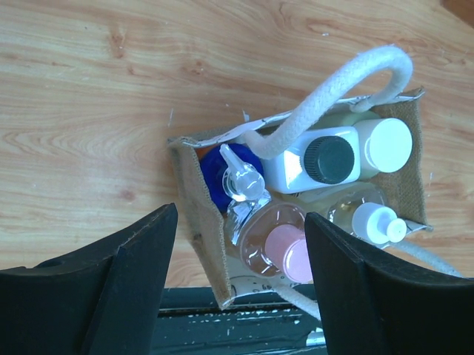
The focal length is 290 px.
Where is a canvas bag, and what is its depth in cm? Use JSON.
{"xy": [232, 281], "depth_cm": 23.9}
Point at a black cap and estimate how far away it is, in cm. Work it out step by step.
Pixel: (328, 160)
Endpoints: (304, 160), (354, 160)
Size in the image = 354 - 304 = 50 px
Real size ~ 3.7 cm
Distance = focal length * real size / size in the image = 290 * 3.7 / 50 = 21.5 cm
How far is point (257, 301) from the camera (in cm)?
40.9
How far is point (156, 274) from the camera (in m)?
0.119
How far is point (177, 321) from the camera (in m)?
0.372
